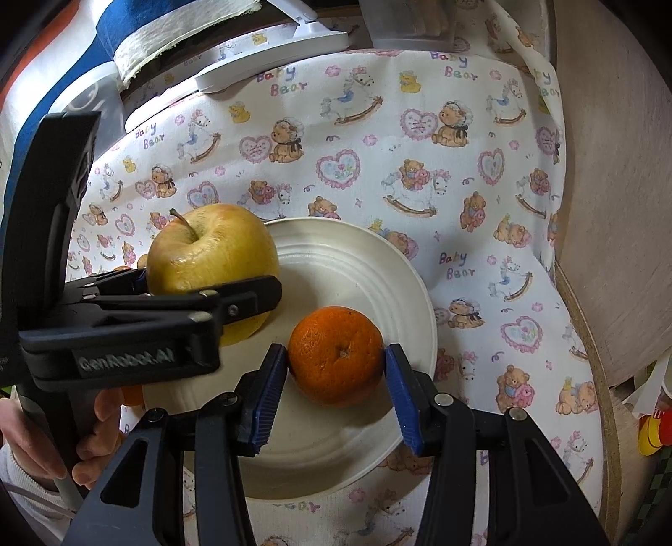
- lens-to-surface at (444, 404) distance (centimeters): 6.9
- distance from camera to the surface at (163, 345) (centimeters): 6.1
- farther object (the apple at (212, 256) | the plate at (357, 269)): plate
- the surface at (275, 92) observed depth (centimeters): 14.8
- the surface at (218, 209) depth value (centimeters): 14.0
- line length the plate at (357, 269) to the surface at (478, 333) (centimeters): 9.7
